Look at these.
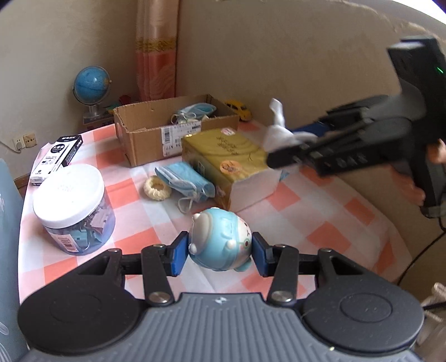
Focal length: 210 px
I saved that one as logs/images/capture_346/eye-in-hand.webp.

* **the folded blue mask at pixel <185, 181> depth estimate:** 27 centimeters.
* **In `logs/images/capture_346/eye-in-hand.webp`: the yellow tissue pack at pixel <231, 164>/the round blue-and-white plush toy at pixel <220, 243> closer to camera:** The round blue-and-white plush toy.
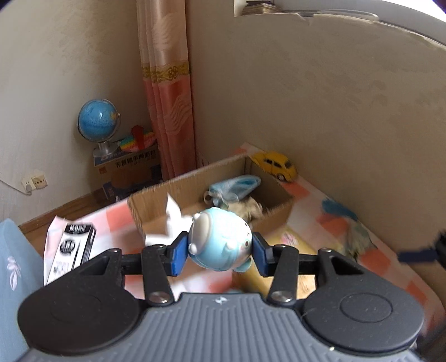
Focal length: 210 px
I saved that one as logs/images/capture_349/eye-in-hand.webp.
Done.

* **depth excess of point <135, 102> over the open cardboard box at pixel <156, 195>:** 67 centimeters.
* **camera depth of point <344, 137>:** 32 centimeters.
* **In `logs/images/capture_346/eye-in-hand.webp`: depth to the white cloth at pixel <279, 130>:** 20 centimeters.
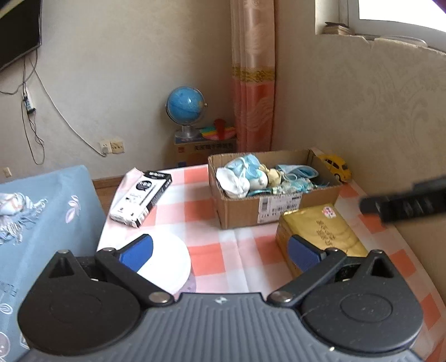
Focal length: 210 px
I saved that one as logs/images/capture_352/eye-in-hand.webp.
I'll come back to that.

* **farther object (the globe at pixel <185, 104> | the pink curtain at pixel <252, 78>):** The globe.
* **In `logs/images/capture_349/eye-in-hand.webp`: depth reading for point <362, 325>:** 4 centimeters.
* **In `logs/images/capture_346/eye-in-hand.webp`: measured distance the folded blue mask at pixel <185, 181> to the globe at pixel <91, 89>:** 93 centimeters.
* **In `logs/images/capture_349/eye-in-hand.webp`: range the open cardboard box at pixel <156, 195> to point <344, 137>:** 34 centimeters.
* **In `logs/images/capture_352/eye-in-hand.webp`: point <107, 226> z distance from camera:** 35 centimeters.
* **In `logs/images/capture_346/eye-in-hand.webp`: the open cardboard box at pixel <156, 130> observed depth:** 31 centimeters.
